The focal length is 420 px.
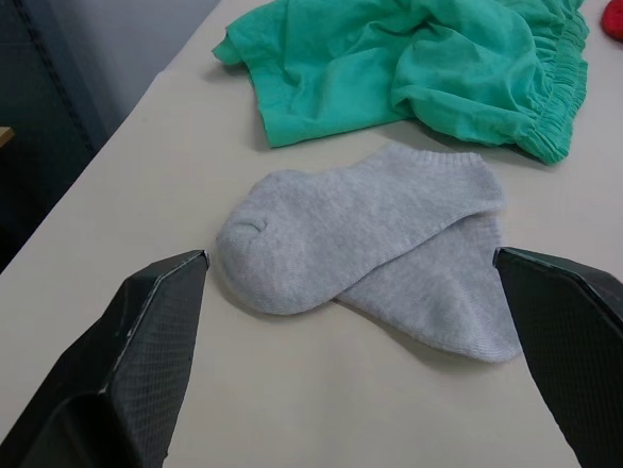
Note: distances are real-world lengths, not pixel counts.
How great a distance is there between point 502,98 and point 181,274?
0.264 m

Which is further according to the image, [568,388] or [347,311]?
[347,311]

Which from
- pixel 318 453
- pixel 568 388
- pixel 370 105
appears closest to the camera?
pixel 568 388

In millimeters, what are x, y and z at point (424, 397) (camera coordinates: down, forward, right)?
(63, 162, 44)

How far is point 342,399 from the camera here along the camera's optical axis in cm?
16.5

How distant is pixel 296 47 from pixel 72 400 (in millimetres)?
346

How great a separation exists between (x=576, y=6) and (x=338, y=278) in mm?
344

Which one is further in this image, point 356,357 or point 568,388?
point 356,357

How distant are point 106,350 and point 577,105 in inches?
12.66

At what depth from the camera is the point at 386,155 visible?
270 mm

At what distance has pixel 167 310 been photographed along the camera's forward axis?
74 mm

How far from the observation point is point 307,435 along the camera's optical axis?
0.517 ft

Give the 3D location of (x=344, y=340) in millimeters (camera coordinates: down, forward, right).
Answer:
(46, 181, 14)

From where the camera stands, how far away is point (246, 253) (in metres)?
0.197

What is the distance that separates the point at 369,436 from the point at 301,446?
0.084ft

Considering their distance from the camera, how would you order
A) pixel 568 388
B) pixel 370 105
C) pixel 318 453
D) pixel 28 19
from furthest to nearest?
1. pixel 28 19
2. pixel 370 105
3. pixel 318 453
4. pixel 568 388

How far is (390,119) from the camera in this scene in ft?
0.988

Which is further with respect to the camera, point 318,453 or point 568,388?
point 318,453

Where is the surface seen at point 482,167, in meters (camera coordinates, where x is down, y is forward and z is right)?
(-0.040, 0.253, 0.103)

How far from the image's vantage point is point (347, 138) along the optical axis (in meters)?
0.293

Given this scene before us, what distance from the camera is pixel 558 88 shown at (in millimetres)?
283

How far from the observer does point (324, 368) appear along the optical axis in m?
0.174
